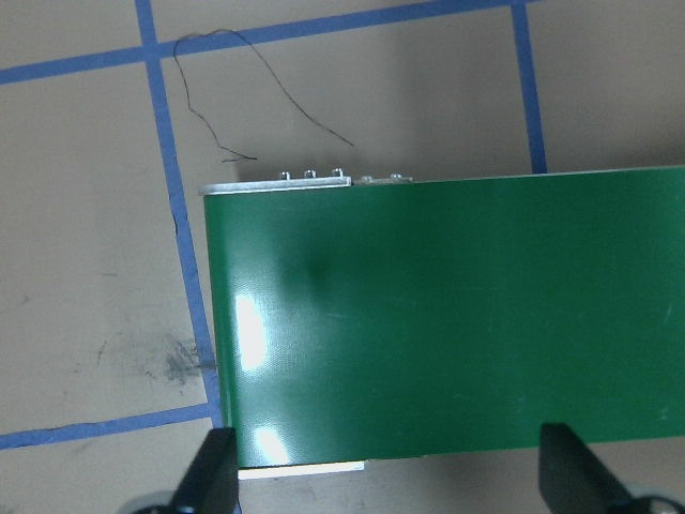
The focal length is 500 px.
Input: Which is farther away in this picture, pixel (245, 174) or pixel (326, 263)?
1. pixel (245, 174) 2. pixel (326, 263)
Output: 1.
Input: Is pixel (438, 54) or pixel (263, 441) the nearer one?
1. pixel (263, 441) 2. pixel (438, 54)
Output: 1.
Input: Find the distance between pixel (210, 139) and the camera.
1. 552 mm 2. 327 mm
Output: 2.
